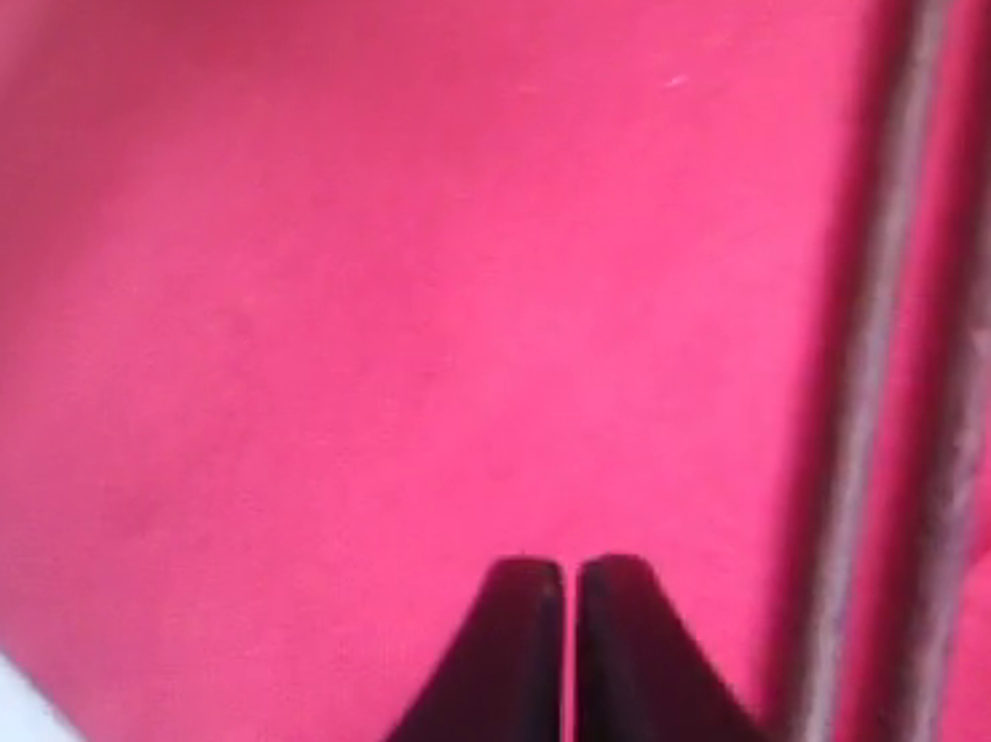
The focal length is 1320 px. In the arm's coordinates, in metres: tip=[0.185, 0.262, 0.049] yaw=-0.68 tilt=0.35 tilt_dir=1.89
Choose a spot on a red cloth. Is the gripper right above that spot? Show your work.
Red cloth: pixel (285, 137)
Spot straight below the gripper: (685, 455)
Error right in the image ≈ -0.061 m
Error up in the image ≈ 0.041 m
Image right, in the arm's axes = (cos(yaw), sin(yaw)) = (cos(-0.68), sin(-0.68)) = (0.778, -0.629)
Image up, in the arm's axes = (-sin(yaw), cos(yaw)) = (0.629, 0.778)
Move = error right · image right + error up · image up = -0.061 · (0.778, -0.629) + 0.041 · (0.629, 0.778) = (-0.022, 0.070) m
Target = tip + move = (0.185, 0.262) + (-0.022, 0.070) = (0.163, 0.332) m
Length of the move = √((-0.022)² + 0.070²) = 0.073 m
Lined up (within 0.02 m)? 0.073 ≥ 0.02, so no
